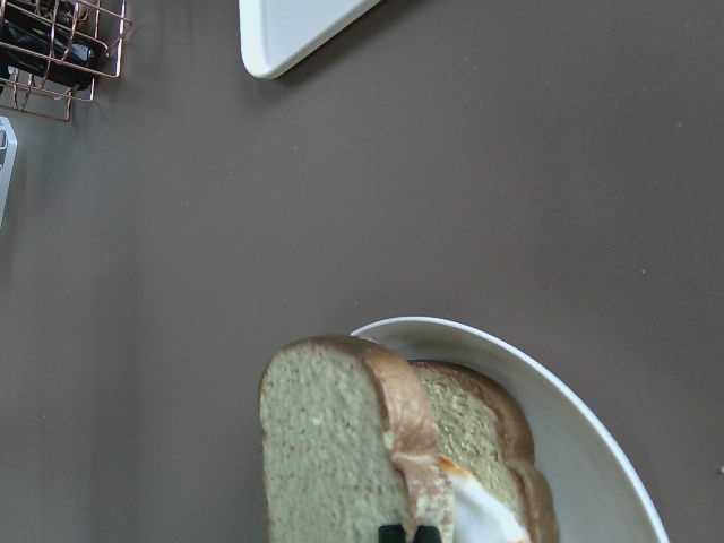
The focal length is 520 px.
Comparing the white egg at (480, 513) and the top slice at (328, 451), the smaller distance from the camera belongs to the top slice.
In the depth comparison of the point at (421, 195) and the point at (28, 88), the closer one is the point at (421, 195).
The distance separating the white egg at (480, 513) and the point at (352, 458) is roughly 78 millimeters.
